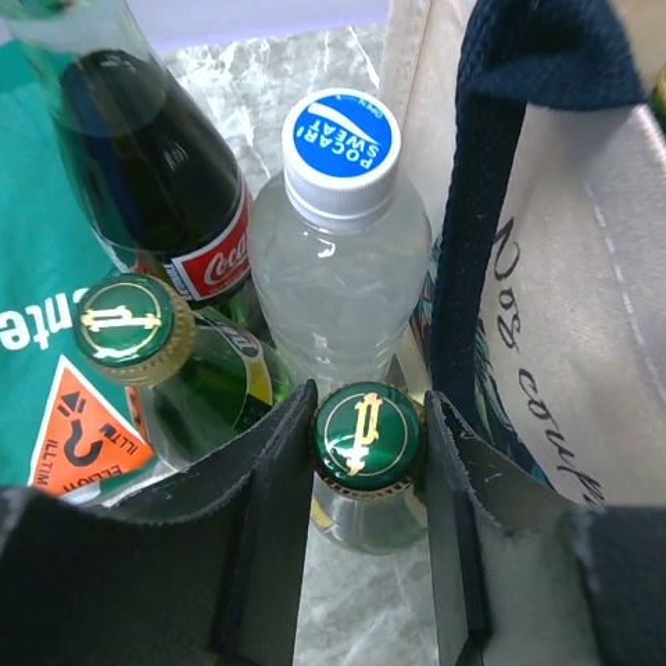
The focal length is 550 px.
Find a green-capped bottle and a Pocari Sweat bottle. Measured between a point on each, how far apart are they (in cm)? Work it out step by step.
Green-capped bottle: pixel (366, 441), depth ~ 12.5 cm
Pocari Sweat bottle: pixel (343, 208), depth ~ 13.9 cm
Offset across the image ~ 5.7 cm
Depth offset = 13.9 - 12.5 = 1.4 cm
Distance = sqrt(offset across the image**2 + depth offset**2) = sqrt(5.7**2 + 1.4**2) = 5.9 cm
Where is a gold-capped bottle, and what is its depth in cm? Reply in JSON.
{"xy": [135, 326], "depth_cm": 13.4}
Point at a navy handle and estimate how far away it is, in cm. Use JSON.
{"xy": [472, 208], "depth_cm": 12.1}
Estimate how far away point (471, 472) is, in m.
0.089
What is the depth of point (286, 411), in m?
0.122
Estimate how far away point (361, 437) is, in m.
0.126
